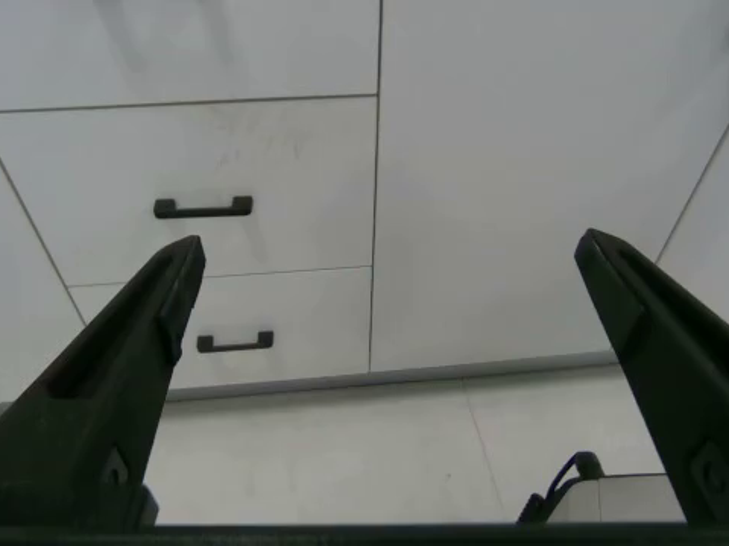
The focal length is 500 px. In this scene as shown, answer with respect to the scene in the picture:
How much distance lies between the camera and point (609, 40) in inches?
18.90

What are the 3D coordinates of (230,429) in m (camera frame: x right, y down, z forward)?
(-0.216, 0.253, 0.796)

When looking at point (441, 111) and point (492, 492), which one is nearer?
point (441, 111)

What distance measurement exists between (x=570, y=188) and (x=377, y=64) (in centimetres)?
27.8

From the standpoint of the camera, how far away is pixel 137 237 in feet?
1.830

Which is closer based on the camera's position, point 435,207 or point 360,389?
point 435,207

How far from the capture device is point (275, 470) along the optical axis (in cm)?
75.1

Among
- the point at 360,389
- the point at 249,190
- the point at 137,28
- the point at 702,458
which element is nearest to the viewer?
the point at 702,458

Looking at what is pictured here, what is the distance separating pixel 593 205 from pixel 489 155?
0.531 ft

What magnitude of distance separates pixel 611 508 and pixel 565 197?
13.39 inches

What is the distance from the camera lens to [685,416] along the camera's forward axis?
88 millimetres

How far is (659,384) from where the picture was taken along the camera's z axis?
96 mm

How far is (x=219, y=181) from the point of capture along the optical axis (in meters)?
0.524

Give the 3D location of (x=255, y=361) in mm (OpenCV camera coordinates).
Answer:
(-156, 127, 713)

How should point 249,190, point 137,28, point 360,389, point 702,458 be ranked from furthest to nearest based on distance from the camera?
point 360,389 > point 249,190 > point 137,28 > point 702,458

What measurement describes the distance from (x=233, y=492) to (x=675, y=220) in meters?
0.716

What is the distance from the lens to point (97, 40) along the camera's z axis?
1.399 ft

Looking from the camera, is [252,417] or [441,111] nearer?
[441,111]

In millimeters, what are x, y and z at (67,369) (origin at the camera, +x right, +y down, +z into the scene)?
(-50, 16, 83)

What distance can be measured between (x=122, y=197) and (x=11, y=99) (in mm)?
127

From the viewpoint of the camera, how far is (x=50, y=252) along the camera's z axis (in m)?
0.560

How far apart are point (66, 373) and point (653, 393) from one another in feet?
0.358

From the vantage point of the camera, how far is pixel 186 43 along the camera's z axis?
1.428ft
